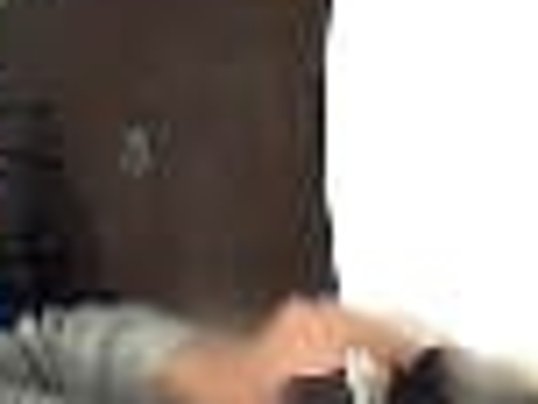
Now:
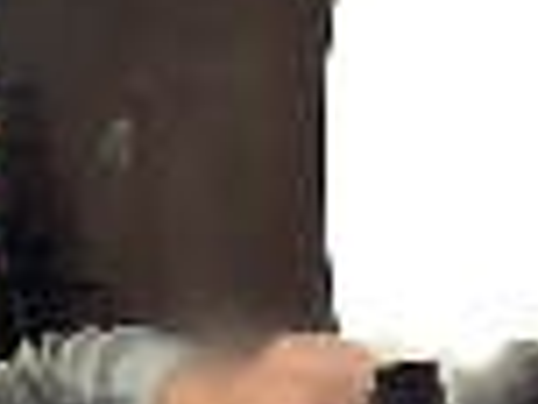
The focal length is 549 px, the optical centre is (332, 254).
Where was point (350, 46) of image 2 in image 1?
[346, 23]
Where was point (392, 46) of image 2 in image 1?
[389, 19]
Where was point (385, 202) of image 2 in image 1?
[385, 168]
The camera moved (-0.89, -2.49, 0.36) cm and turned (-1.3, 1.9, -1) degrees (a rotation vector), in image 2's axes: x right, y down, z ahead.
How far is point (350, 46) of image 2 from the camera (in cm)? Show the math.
Same point in image 1: (346, 23)
Lens distortion: too large to triangulate
Depth ≈ 31.3 cm
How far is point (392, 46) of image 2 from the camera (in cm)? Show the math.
Same point in image 1: (389, 19)
Lens distortion: too large to triangulate
Depth ≈ 29.4 cm
